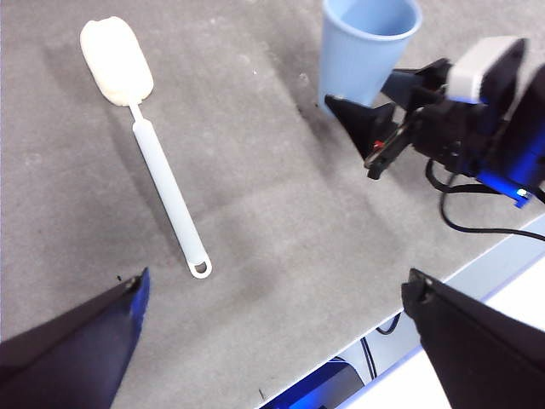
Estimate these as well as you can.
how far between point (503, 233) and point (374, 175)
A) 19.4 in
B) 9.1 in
B)
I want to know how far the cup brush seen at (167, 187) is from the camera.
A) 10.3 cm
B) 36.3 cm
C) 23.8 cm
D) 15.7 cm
B)
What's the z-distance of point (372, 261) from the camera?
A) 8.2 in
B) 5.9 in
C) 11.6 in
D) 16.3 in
D)
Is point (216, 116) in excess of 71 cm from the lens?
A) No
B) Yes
A)
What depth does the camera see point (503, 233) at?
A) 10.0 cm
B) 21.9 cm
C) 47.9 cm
C)
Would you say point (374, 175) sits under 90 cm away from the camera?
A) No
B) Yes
B)
